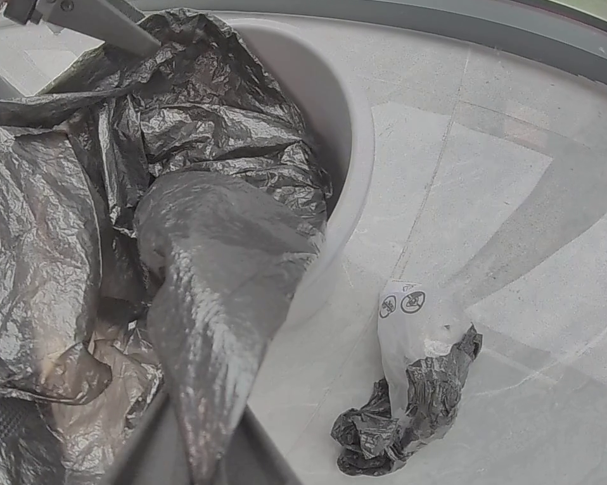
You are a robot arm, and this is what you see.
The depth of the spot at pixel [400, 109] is 44.0 cm.
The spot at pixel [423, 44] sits 46.9 cm from the camera.
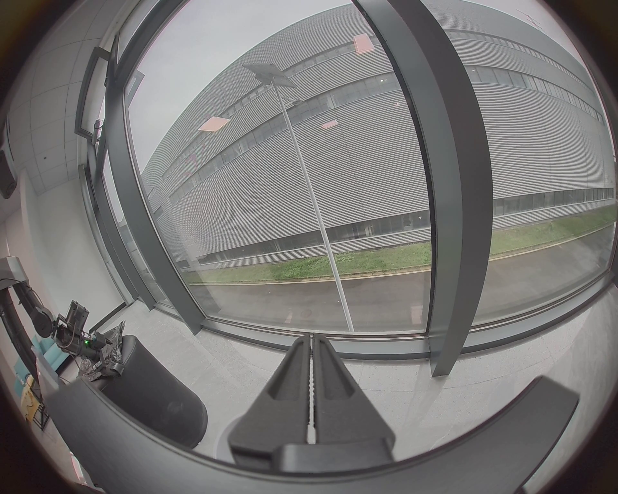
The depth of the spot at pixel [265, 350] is 77.4 cm.
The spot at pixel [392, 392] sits 42.1 cm from the camera.
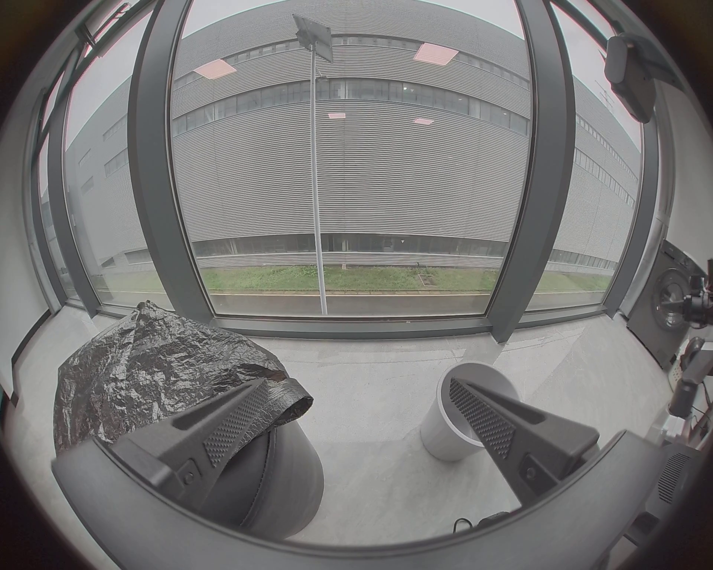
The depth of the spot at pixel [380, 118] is 48.1 cm.
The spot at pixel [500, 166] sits 54.4 cm from the camera.
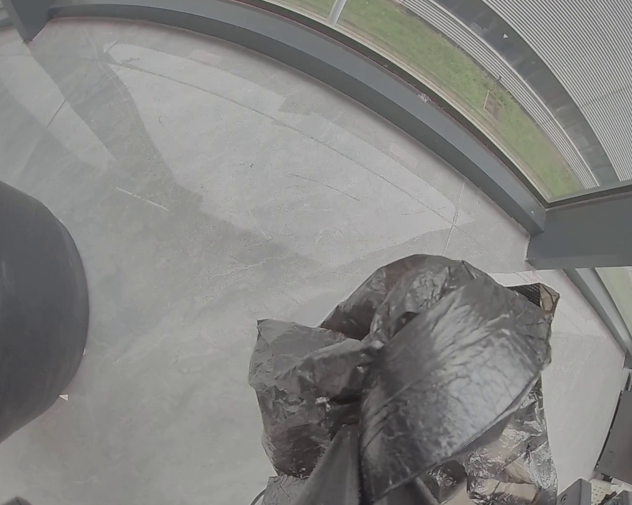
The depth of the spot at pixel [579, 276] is 52.8 cm.
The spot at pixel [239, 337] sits 35.5 cm from the camera.
